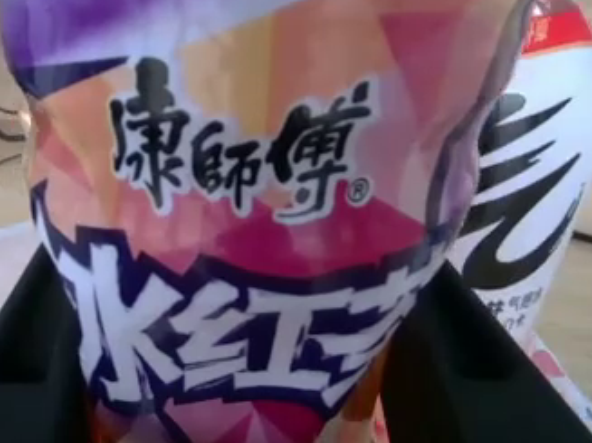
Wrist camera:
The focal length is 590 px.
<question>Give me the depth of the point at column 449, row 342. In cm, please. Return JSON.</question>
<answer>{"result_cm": 9.3}</answer>
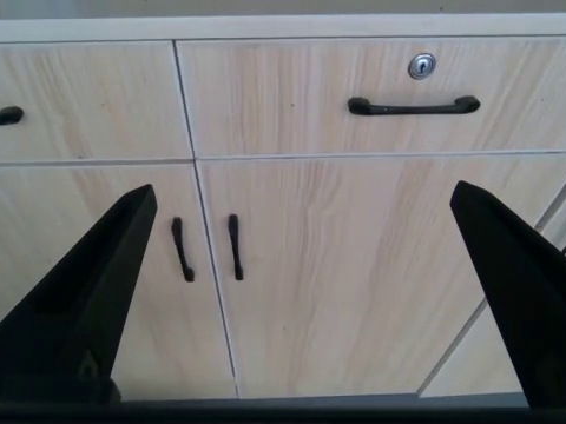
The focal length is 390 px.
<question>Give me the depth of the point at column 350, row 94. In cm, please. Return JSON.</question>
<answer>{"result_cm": 39.7}</answer>
